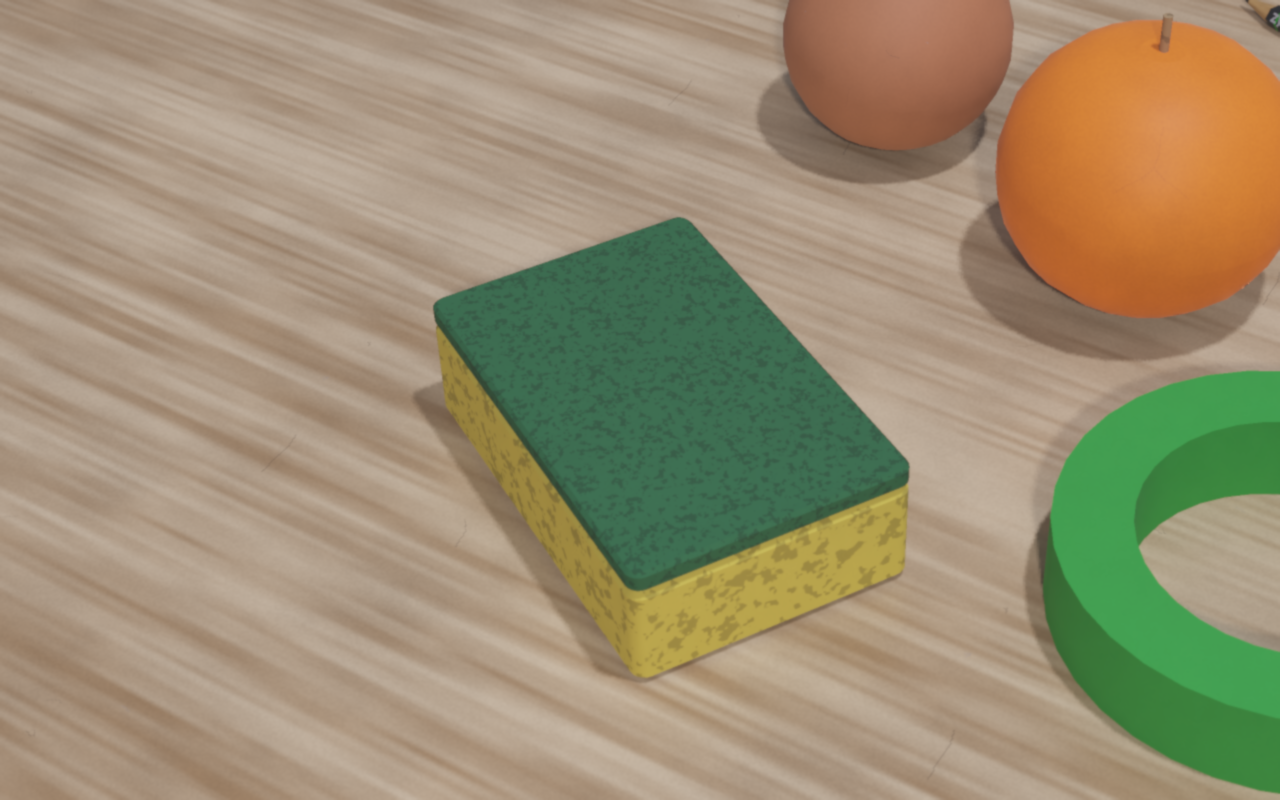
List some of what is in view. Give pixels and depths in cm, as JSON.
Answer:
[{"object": "sponge", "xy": [671, 443], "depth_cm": 53.2}]

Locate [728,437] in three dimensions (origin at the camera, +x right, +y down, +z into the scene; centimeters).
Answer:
(2.1, 0.9, 53.3)

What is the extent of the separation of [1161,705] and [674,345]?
147mm

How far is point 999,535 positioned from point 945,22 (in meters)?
0.157

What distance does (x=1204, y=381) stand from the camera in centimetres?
55.8

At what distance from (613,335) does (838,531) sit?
0.262 ft

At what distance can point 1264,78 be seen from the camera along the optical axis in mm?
580

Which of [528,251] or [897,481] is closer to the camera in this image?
[897,481]

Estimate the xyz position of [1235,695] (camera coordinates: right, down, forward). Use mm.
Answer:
(126, 62, 482)

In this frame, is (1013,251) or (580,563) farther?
(1013,251)

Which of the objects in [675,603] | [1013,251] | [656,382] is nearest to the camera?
[675,603]

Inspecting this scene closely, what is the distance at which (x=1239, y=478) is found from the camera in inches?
21.95

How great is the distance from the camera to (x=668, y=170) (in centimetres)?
67.4

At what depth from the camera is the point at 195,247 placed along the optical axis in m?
0.656

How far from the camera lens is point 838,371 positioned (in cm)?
60.3

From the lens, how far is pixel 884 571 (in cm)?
54.1

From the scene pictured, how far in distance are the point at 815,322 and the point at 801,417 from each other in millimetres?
86

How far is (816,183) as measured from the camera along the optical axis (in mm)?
667
